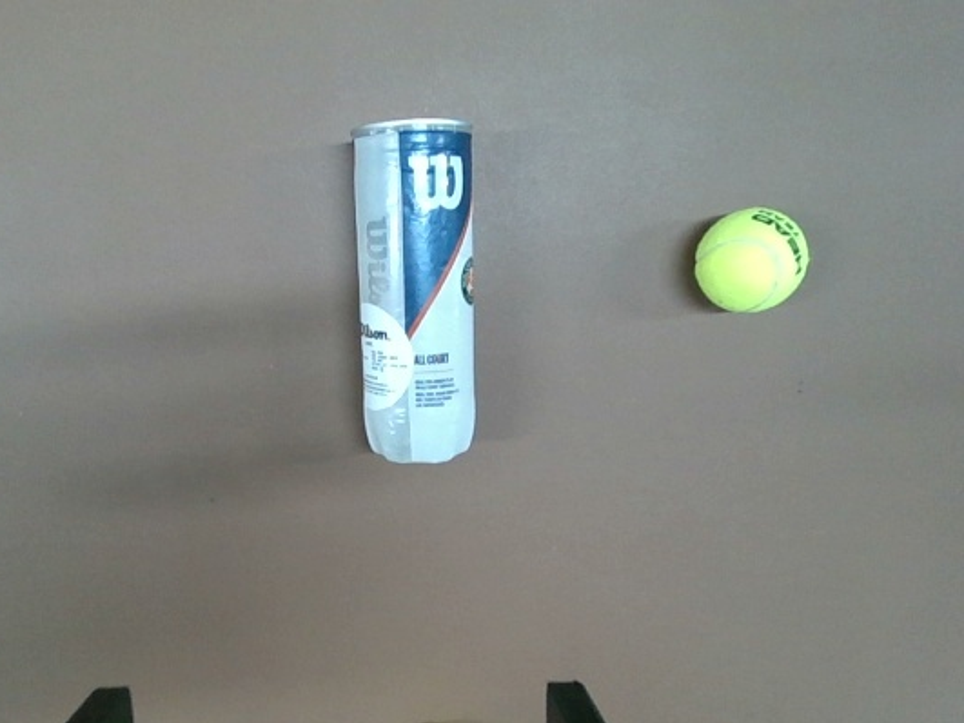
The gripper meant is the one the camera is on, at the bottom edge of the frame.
finger-to-can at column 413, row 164 gap = 328 mm
